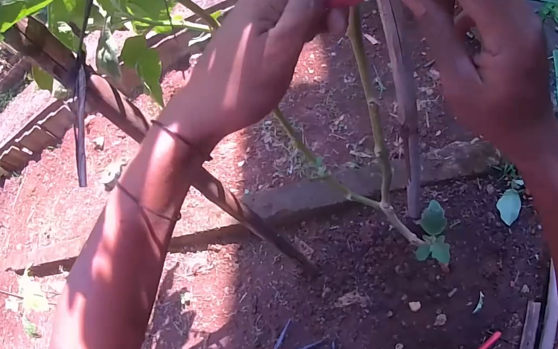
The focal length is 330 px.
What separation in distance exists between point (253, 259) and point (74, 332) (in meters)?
0.64

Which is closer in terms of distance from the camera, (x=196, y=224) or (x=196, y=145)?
(x=196, y=145)

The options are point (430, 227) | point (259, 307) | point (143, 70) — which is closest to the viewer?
point (143, 70)

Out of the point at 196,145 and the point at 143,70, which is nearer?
the point at 196,145

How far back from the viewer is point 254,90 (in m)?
0.19

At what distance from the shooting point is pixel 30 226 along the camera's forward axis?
1504 millimetres

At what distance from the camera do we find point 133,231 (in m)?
0.21

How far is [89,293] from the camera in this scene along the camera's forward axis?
20.2cm

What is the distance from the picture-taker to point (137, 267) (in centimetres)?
21.8

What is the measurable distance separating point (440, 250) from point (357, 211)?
0.29 metres

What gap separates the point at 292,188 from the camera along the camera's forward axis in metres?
0.81

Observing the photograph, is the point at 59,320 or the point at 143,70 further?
the point at 143,70

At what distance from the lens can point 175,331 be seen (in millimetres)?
799

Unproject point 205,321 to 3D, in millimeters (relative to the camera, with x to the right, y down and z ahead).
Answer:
(-189, 379, 786)

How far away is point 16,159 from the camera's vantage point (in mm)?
1789

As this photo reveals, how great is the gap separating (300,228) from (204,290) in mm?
305

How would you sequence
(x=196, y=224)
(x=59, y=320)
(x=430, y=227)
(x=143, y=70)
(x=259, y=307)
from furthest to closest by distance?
(x=196, y=224) > (x=259, y=307) > (x=430, y=227) > (x=143, y=70) > (x=59, y=320)

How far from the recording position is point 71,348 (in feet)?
0.66

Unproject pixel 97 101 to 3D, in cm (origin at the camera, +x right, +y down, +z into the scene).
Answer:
(-16.7, -7.4, 27.2)

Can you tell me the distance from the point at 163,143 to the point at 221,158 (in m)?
0.96

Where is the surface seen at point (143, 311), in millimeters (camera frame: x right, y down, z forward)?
(-109, 108, 235)

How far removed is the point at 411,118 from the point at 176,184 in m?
0.34

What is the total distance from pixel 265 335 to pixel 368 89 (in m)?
0.62
